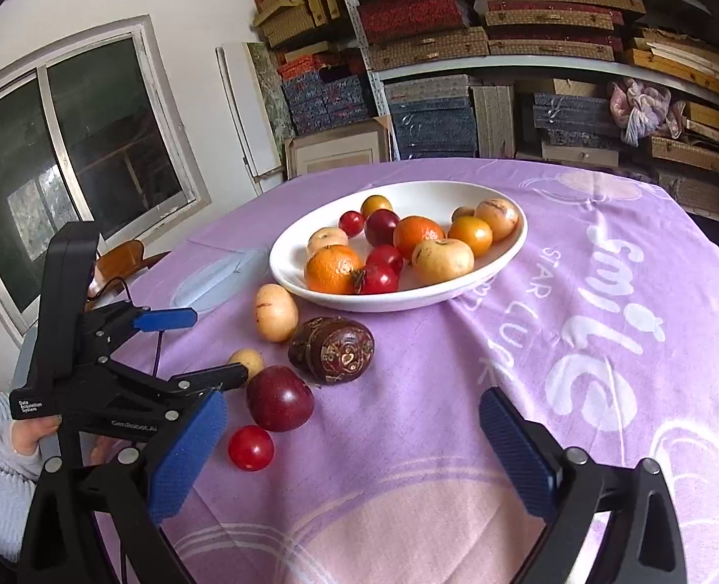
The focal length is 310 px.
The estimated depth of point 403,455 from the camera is 0.147 metres.
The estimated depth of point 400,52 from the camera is 1.052 metres.
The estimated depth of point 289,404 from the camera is 0.162 metres.
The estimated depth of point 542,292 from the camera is 0.221 metres.
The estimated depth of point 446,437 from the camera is 0.150 metres.
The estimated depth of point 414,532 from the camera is 0.110 metres.
